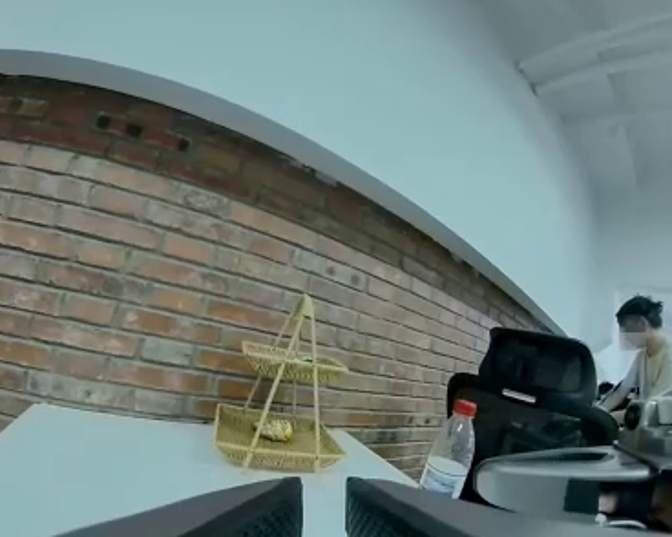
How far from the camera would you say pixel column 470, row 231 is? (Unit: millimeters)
926 millimeters
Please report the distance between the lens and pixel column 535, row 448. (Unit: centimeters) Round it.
52 centimeters
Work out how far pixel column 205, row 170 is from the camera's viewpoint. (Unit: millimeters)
617 millimeters
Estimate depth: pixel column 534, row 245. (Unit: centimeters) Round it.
125 centimeters
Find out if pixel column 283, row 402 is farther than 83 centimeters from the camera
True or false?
False
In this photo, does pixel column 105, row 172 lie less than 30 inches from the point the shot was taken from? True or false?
True
